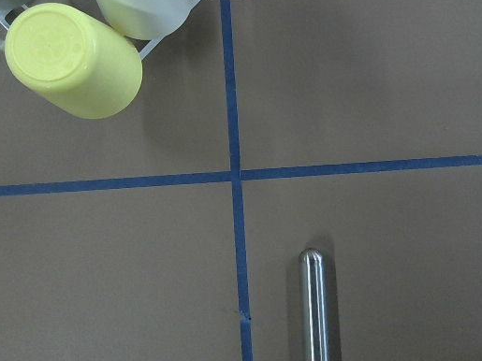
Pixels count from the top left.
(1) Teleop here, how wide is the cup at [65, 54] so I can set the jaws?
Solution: 61 mm
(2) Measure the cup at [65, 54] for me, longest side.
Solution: 97 mm
